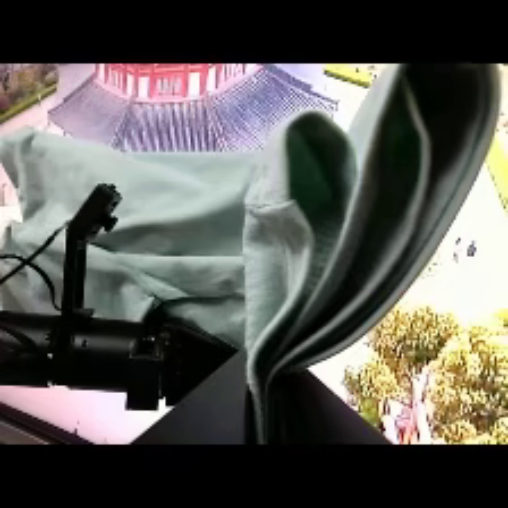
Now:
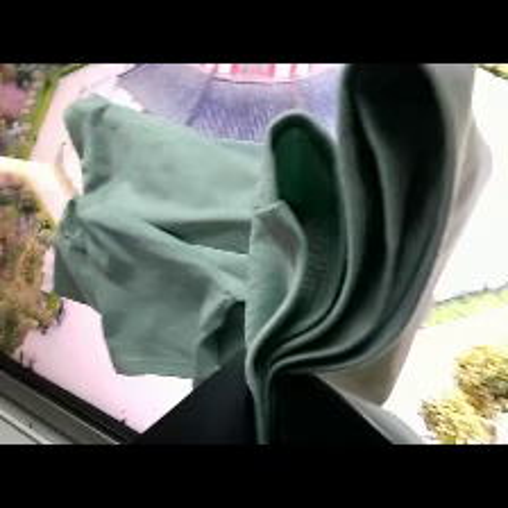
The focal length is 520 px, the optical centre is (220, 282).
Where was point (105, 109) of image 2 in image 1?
[33, 138]
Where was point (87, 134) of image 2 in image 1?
[19, 163]
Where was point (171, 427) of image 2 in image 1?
on the gripper
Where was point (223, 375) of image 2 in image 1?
on the gripper
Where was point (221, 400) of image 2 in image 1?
on the gripper
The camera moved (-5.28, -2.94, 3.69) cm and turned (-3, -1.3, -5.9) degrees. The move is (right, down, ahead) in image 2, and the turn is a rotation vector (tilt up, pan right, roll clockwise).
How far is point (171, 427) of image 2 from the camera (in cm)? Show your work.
Match in image 1: it moves with the camera, so can't triangulate
Depth ≈ 11.0 cm
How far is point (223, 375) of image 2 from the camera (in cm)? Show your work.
Match in image 1: it moves with the camera, so can't triangulate
Depth ≈ 13.9 cm
